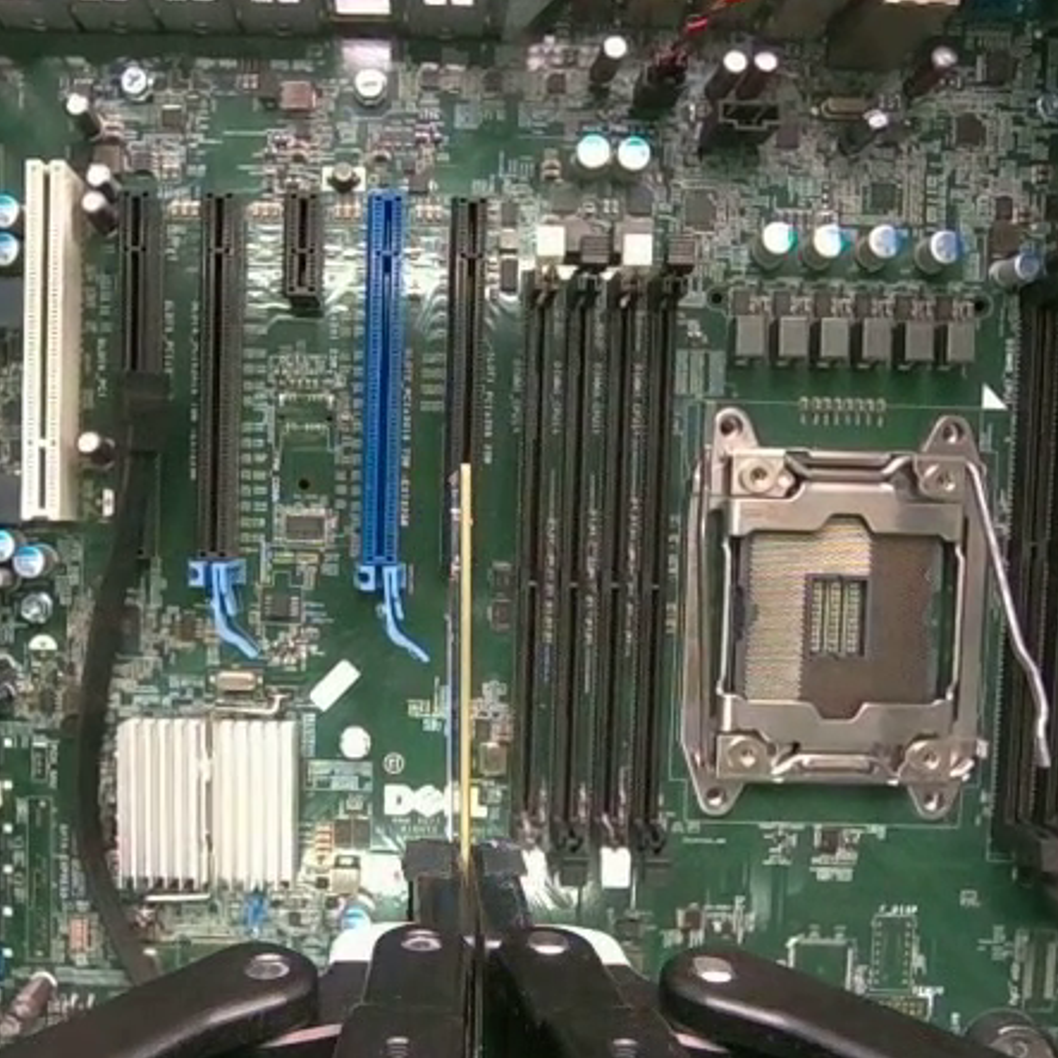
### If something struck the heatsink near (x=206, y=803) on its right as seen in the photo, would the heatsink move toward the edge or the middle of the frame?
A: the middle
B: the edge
B

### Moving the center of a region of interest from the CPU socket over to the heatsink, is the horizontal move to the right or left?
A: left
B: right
A

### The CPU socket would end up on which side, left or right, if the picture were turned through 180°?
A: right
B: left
B

